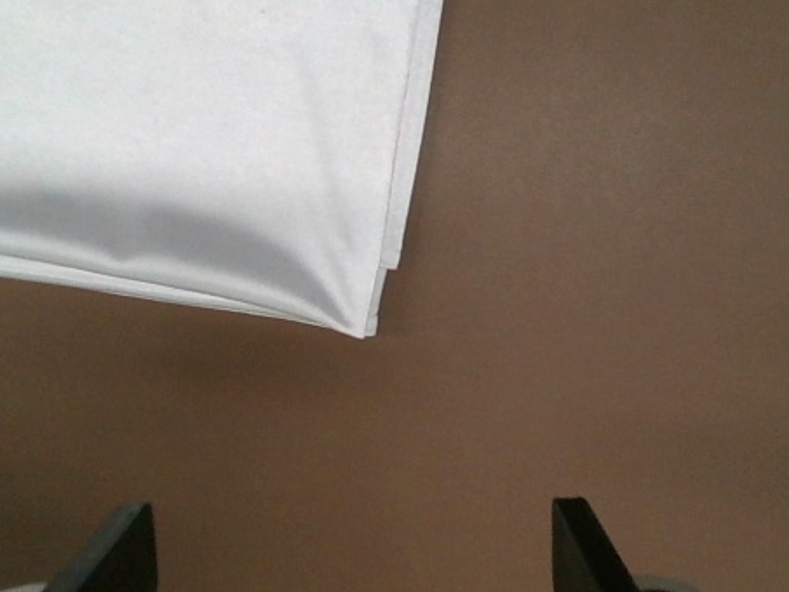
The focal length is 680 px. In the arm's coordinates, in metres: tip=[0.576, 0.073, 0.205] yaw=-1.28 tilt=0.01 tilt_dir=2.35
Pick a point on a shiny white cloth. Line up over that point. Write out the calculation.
Shiny white cloth: pixel (134, 68)
Spot straight below the gripper: (379, 329)
Gap right in the picture: about -0.125 m
Gap up in the picture: about 0.139 m
Picture right, in the arm's axes = (cos(yaw), sin(yaw)) = (cos(-1.28), sin(-1.28)) = (0.287, -0.958)
Picture up, in the arm's axes = (-sin(yaw), cos(yaw)) = (0.958, 0.287)
Move = gap right * picture right + gap up * picture up = -0.125 * (0.287, -0.958) + 0.139 * (0.958, 0.287) = (0.097, 0.160) m
New position = tip + move = (0.576, 0.073) + (0.097, 0.160) = (0.673, 0.233) m
Distance to move = sqrt(0.097^2 + 0.160^2) = 0.187 m
Lined up before the move (within 0.02 m)? 0.187 >= 0.02, so no
